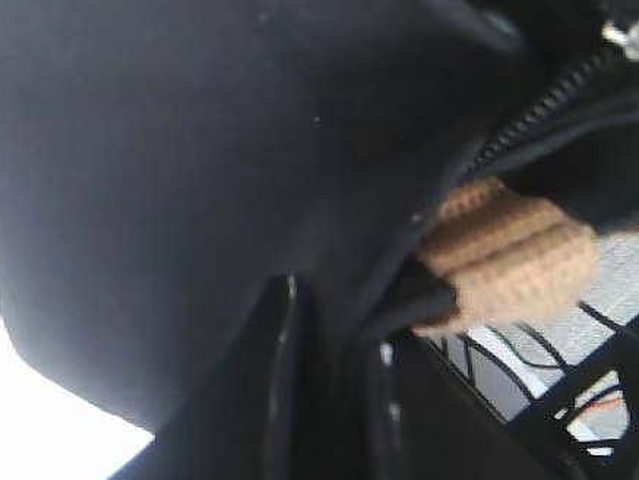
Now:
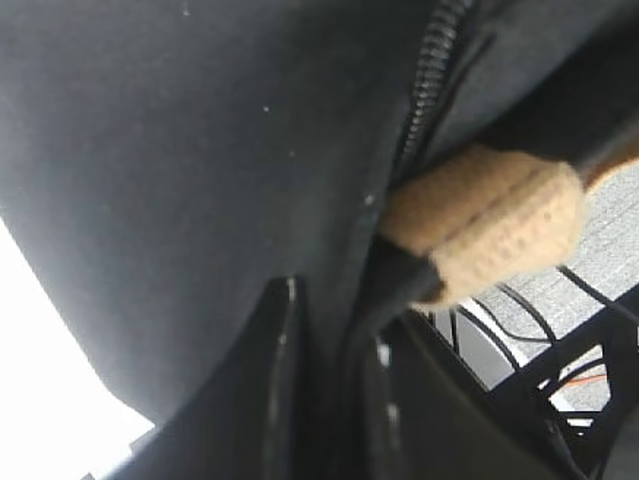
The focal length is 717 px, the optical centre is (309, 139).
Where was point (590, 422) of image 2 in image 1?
[609, 450]
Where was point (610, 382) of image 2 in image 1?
[627, 407]
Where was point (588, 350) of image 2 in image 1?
[603, 376]
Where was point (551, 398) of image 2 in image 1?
[570, 428]
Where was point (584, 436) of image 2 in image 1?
[605, 467]
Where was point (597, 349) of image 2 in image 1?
[612, 374]
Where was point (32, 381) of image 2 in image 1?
[36, 438]
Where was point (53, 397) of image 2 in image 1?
[57, 453]
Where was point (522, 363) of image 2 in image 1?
[538, 395]
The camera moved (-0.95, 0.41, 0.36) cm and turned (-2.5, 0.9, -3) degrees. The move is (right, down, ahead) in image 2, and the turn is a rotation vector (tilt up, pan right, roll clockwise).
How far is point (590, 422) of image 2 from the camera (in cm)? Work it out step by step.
In image 1: (609, 450)
Lens distortion: small
With the camera's turn undone = (609, 450) rotated by (2.5, -0.9, 3) degrees = (575, 426)
Shift in x = 575 - 590 = -15 px
Pixels from centre = 575 - 309 = 266 px
Depth = (focal length · move right - pixels from centre · move ahead) / shift = (717 · (-0.95) - 266 · 0.36) / (-15) = (-681.15 - 95.76) / (-15) = -776.91 / (-15) = 51.8 cm
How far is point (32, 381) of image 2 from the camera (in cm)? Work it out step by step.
In image 1: (36, 438)
Lens distortion: small
With the camera's turn undone = (36, 438) rotated by (2.5, -0.9, 3) degrees = (13, 389)
Shift in x = 13 - 32 = -19 px
Pixels from centre = 13 - 309 = -296 px
Depth = (focal length · move right - pixels from centre · move ahead) / shift = (717 · (-0.95) - (-296) · 0.36) / (-19) = (-681.15 - (-106.56)) / (-19) = -574.59 / (-19) = 30.2 cm
